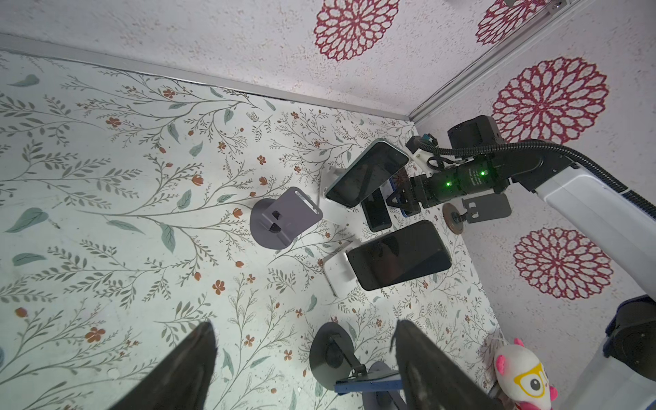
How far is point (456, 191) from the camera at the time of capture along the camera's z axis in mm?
436

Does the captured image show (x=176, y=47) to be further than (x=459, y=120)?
No

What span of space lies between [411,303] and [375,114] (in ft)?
1.64

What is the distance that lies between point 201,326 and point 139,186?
29.0cm

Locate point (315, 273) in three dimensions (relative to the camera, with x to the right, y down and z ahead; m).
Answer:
(0.012, 0.114, 0.399)

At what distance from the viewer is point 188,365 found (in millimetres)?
72

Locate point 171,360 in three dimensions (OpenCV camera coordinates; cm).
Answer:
(-4.3, 4.6, 7.2)

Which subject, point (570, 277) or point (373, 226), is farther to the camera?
point (570, 277)

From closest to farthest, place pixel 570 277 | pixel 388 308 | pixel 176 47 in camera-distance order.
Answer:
pixel 176 47
pixel 388 308
pixel 570 277

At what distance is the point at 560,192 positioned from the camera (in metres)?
0.33

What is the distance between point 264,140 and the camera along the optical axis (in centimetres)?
43.8

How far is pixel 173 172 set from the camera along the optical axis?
33.4 cm

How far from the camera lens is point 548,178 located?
33.3 cm

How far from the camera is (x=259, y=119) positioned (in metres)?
0.45

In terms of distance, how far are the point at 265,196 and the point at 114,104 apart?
0.24 meters

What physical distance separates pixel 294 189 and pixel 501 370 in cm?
64.6

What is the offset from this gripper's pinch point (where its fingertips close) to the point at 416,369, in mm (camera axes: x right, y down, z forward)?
(38, 2, -16)

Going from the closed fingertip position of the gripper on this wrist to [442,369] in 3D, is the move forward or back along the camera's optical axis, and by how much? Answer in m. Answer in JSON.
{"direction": "back", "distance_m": 0.030}

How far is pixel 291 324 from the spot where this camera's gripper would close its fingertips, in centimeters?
28.3

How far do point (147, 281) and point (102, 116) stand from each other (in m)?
0.22

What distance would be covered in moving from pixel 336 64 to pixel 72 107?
1.553ft

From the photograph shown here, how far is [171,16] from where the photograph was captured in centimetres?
34.5

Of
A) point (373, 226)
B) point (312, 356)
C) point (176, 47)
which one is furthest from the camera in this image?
point (373, 226)

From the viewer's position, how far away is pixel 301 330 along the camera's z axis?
0.35 metres

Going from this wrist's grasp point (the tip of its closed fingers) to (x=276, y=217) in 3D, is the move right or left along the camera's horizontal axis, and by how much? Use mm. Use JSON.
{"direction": "left", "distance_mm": 46}

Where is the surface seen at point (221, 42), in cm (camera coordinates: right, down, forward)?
(-15.2, -26.5, 40.3)

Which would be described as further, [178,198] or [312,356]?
[312,356]
